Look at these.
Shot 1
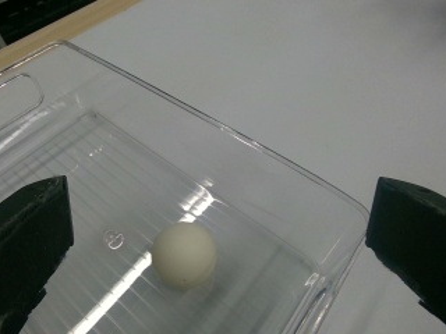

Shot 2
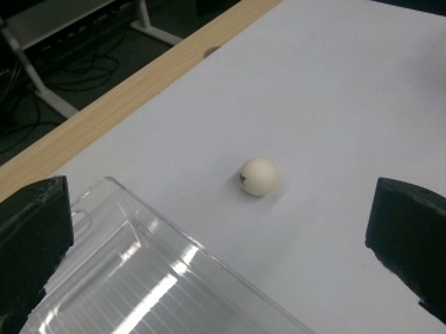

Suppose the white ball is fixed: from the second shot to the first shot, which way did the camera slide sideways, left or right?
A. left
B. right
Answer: B. right
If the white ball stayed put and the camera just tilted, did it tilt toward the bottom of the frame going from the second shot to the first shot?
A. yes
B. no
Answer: B. no
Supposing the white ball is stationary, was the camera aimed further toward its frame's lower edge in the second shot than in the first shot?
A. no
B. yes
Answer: B. yes
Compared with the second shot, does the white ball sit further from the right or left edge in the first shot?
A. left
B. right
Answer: B. right
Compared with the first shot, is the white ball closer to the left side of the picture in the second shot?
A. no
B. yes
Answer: A. no
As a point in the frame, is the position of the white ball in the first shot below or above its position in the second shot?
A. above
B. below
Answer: B. below
